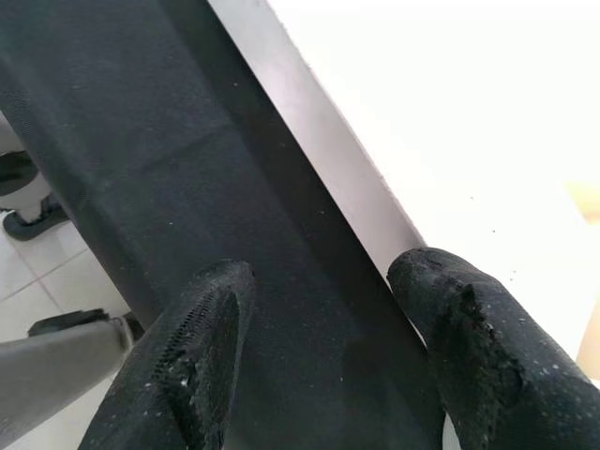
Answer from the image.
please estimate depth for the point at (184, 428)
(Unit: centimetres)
6.0 centimetres.

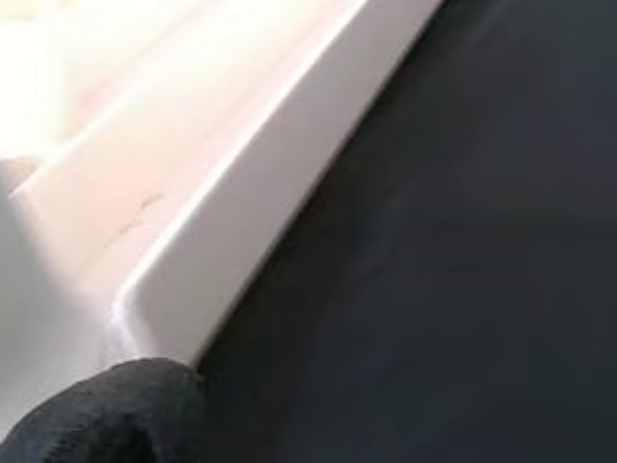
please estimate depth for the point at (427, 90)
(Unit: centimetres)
25.5 centimetres.

